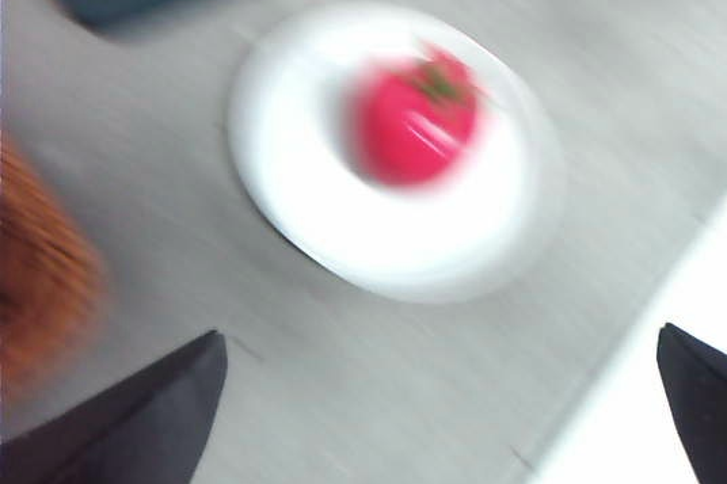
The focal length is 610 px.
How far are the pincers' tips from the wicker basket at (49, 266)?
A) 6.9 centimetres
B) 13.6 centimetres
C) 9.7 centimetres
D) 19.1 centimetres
D
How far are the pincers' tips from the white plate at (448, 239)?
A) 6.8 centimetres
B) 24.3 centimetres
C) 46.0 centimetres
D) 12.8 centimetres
B
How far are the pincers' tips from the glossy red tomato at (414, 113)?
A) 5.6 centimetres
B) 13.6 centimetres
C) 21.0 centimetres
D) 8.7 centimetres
C
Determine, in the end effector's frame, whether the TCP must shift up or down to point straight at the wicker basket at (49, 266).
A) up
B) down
B
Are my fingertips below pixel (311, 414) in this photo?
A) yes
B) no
B
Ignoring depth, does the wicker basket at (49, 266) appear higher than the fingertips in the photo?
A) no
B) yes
B
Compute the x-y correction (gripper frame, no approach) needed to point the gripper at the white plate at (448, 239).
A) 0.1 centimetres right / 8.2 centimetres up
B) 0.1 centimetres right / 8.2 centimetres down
B
